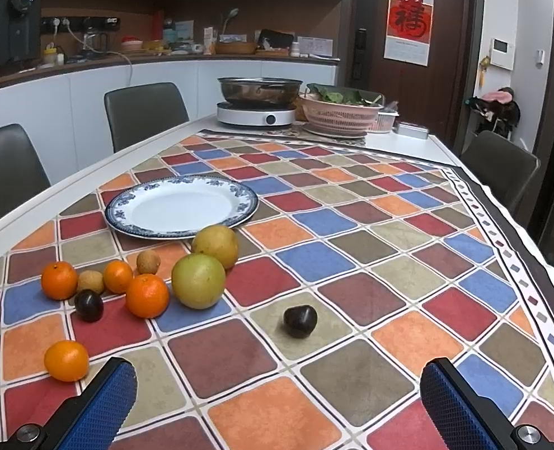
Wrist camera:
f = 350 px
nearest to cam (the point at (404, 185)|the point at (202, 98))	point at (404, 185)
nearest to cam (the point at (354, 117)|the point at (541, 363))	point at (541, 363)
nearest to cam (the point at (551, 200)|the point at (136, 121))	point at (136, 121)
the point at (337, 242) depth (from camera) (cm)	42.6
